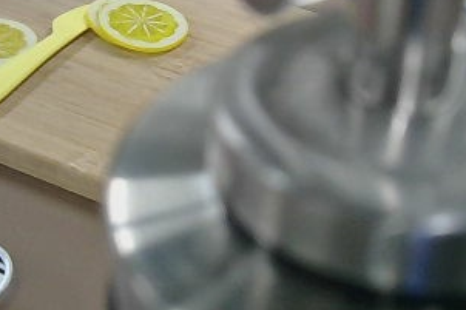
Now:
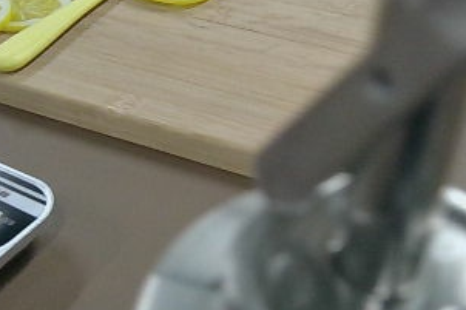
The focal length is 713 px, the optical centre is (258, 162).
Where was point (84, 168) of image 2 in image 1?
[43, 226]
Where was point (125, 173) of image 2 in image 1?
[85, 234]
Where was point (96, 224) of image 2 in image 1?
[53, 289]
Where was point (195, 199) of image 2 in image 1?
hidden
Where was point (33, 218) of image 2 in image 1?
out of view
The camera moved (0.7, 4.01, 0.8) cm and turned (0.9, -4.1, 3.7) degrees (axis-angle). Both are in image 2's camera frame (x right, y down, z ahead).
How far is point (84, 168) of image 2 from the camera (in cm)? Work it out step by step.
Same point in image 1: (43, 226)
Lens distortion: small
With the camera's turn undone = (43, 226) rotated by (-0.9, 4.1, -3.7) degrees = (102, 248)
Disparity in y = 248 - 168 = 80 px
Pixels from centre = 248 - 162 = 86 px
Depth = (focal length × move down - pixels from centre × move ahead) / disparity = (713 × 4.01 - 86 × 0.8) / 80 = (2859.13 - 68.8) / 80 = 2790.33 / 80 = 34.9 cm
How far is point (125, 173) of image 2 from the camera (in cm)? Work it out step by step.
Same point in image 1: (85, 234)
Lens distortion: small
With the camera's turn undone = (85, 234) rotated by (-0.9, 4.1, -3.7) degrees = (143, 253)
Disparity in y = 253 - 173 = 80 px
Pixels from centre = 253 - 162 = 91 px
Depth = (focal length × move down - pixels from centre × move ahead) / disparity = (713 × 4.01 - 91 × 0.8) / 80 = (2859.13 - 72.8) / 80 = 2786.33 / 80 = 34.8 cm
